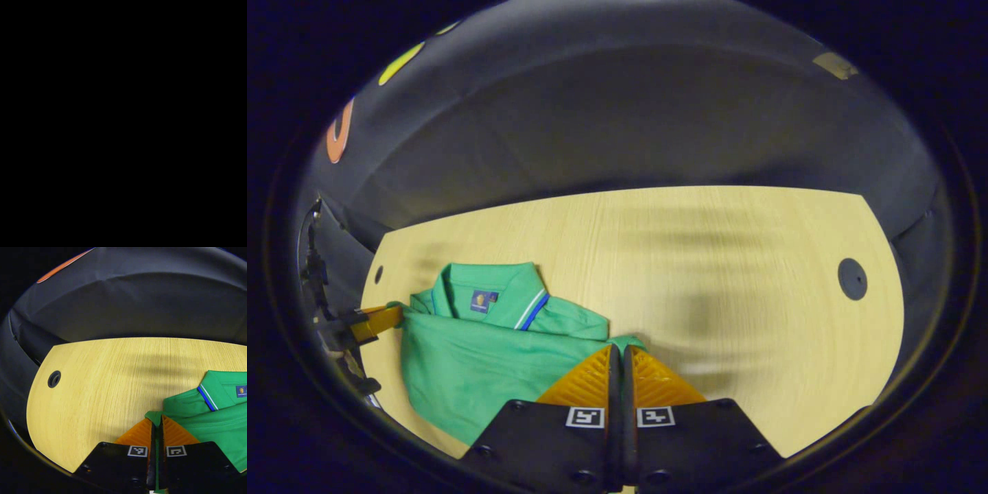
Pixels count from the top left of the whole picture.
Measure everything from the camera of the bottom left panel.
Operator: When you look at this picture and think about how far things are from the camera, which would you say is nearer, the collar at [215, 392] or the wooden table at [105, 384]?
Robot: The collar
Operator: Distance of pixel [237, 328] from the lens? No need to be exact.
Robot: Approx. 11 cm
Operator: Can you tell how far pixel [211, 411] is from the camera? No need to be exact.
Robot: Approx. 11 cm
